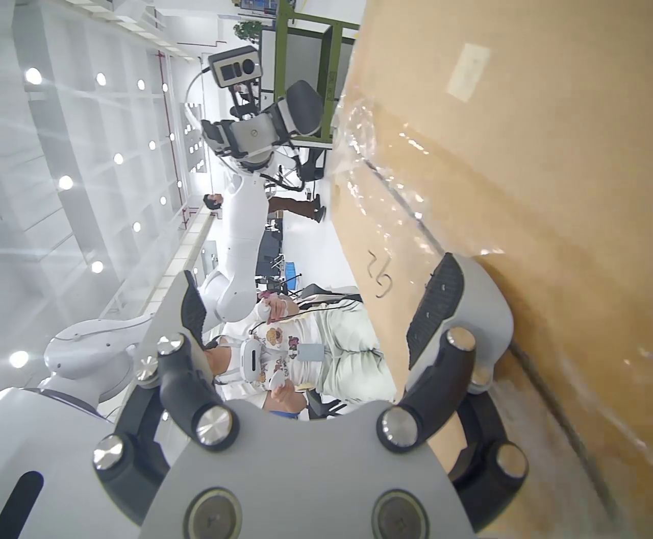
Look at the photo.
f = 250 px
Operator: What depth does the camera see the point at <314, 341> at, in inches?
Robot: 36.3 inches
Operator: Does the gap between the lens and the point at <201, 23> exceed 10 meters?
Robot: no
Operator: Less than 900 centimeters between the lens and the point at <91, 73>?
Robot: yes
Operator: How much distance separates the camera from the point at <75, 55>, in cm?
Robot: 353.1 centimeters
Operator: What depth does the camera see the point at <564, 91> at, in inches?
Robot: 2.4 inches
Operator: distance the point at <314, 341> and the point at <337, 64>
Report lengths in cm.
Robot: 152.7 centimeters
